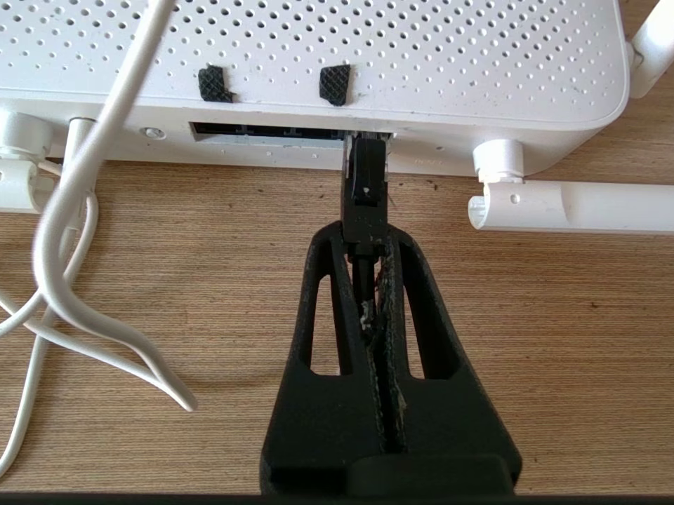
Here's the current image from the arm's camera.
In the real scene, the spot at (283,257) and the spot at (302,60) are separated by 6 centimeters, point to point.
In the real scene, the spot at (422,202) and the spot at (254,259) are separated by 6 centimeters, point to point.
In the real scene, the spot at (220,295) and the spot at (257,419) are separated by 4 centimeters, point to point.
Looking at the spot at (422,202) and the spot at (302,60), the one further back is the spot at (422,202).
